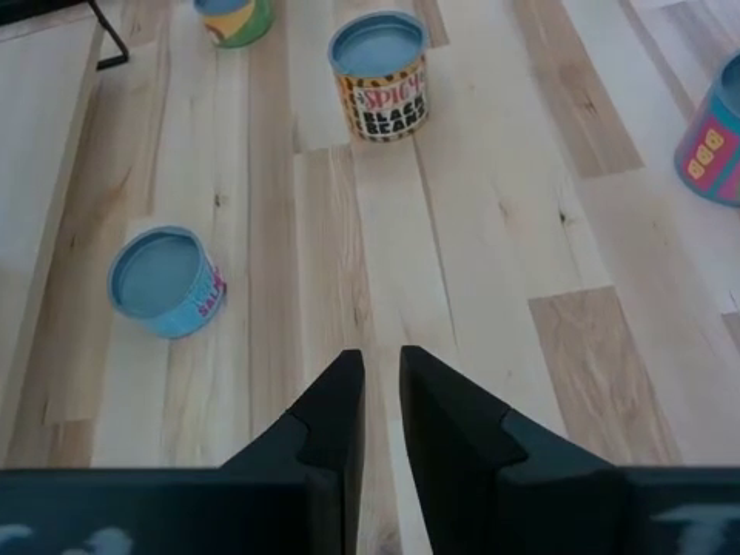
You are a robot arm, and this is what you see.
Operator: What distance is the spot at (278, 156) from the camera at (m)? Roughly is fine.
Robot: 0.38 meters
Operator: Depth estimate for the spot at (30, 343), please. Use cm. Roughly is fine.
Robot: 28 centimeters
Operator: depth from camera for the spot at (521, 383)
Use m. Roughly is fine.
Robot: 0.27 meters
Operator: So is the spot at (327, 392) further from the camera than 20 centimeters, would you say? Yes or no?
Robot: no
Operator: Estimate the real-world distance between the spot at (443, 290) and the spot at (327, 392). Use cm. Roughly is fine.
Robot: 23 centimeters
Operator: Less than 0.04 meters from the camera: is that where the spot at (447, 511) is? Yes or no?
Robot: no
